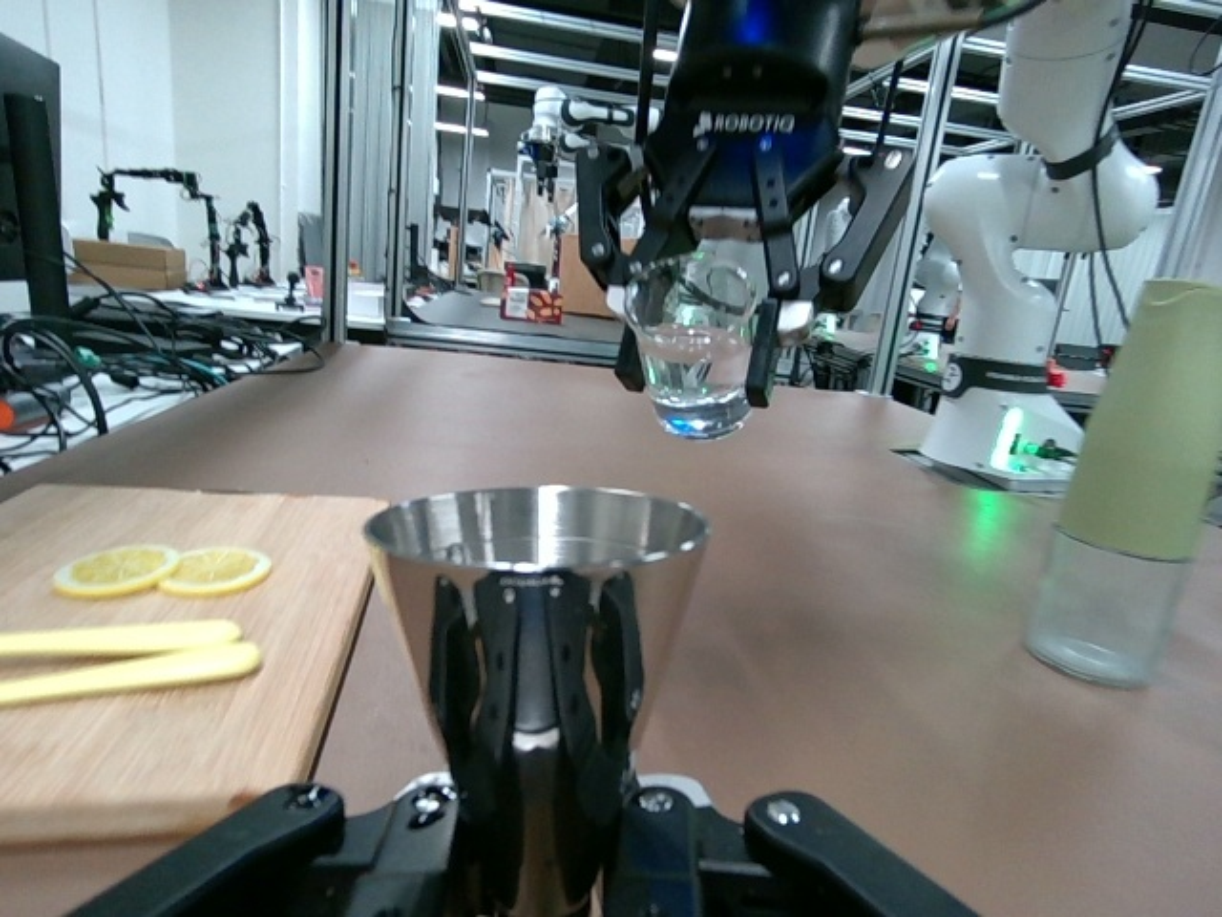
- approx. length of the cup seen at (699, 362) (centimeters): 7.9
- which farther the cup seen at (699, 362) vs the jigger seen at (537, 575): cup
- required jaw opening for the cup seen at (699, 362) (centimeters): 4.6
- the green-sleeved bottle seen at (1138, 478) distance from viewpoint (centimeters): 40.9
